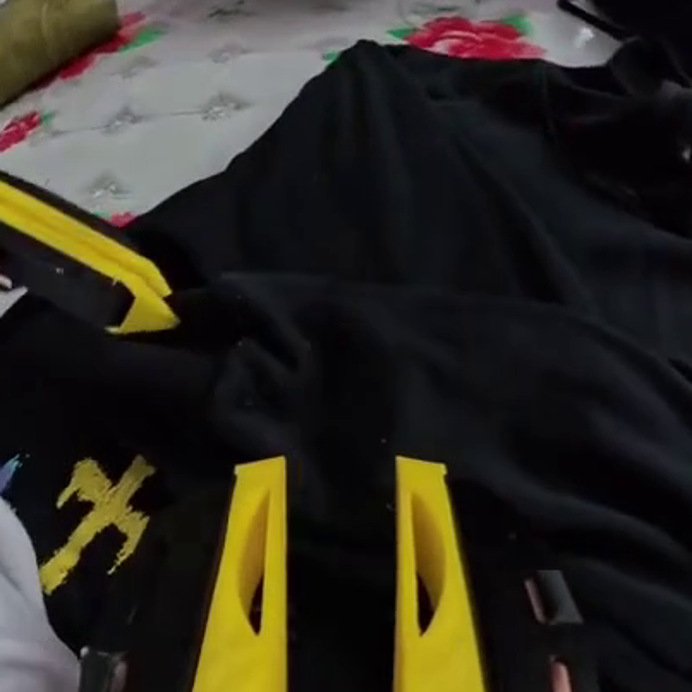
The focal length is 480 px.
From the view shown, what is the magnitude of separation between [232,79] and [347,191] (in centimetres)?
29.2

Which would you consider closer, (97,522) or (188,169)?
(97,522)

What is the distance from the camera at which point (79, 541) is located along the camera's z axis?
243 millimetres

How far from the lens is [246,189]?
36.0 cm

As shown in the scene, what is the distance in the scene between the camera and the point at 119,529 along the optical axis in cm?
24.5

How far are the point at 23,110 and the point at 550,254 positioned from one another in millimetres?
728

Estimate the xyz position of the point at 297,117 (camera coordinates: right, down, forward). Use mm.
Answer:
(-36, -191, 387)

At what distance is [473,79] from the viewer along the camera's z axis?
1.413 ft

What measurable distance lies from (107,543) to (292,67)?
0.52 meters

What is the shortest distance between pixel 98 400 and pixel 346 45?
0.49 m

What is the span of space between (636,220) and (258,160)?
288mm

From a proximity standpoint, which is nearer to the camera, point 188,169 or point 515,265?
point 515,265

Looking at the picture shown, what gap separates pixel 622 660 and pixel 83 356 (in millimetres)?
370

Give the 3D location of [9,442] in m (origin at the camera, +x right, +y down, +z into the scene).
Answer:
(-0.236, 0.055, 0.283)

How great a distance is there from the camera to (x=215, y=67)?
54.2 centimetres

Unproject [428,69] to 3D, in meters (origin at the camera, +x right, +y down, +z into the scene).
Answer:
(0.080, -0.270, 0.438)

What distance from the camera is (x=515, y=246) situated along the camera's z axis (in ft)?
1.05

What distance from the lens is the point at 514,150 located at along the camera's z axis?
381 millimetres

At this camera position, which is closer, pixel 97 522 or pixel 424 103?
pixel 97 522

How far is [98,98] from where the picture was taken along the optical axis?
55.5 cm

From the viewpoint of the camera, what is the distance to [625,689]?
0.562 ft
